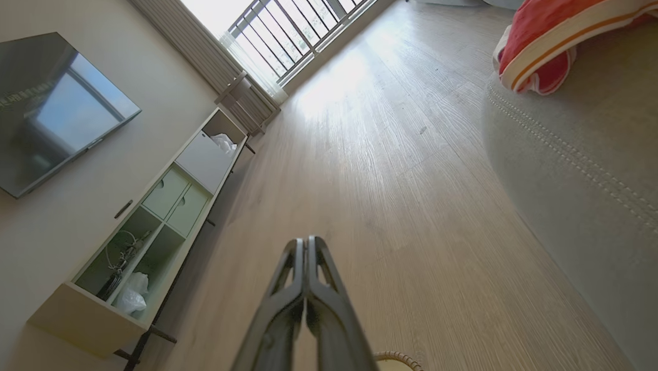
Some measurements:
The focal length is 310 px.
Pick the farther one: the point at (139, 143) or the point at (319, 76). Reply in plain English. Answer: The point at (319, 76) is the more distant one.
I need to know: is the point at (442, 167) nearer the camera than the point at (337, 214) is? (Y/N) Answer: Y
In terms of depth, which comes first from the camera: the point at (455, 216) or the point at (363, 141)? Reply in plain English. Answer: It's the point at (455, 216).
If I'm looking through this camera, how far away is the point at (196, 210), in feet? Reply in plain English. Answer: Roughly 5.3 feet from the viewpoint.
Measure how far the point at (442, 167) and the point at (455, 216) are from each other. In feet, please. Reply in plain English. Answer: roughly 0.6 feet
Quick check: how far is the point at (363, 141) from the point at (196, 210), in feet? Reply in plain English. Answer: 3.2 feet
